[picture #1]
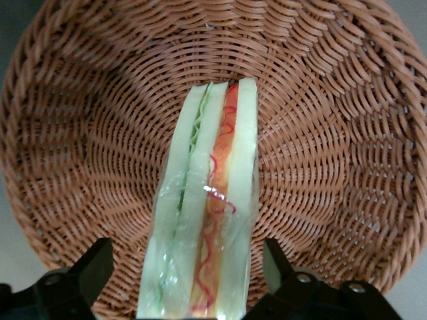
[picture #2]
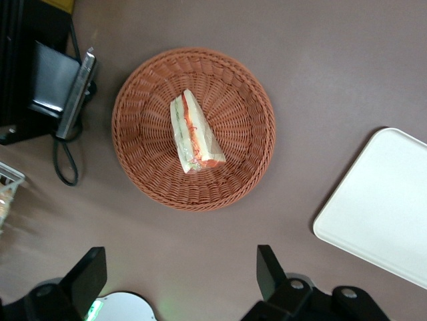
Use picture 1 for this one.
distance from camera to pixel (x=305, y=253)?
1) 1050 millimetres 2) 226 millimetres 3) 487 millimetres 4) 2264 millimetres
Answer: 2) 226 millimetres
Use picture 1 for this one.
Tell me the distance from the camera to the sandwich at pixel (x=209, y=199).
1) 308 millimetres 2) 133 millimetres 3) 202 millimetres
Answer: 2) 133 millimetres
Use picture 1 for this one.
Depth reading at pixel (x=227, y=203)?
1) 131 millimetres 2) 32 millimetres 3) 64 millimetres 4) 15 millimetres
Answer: 1) 131 millimetres
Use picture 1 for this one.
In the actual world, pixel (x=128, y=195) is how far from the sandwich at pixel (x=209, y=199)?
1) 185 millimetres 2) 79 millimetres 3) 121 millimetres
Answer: 3) 121 millimetres
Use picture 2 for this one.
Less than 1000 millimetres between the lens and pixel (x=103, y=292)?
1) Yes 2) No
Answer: 1) Yes
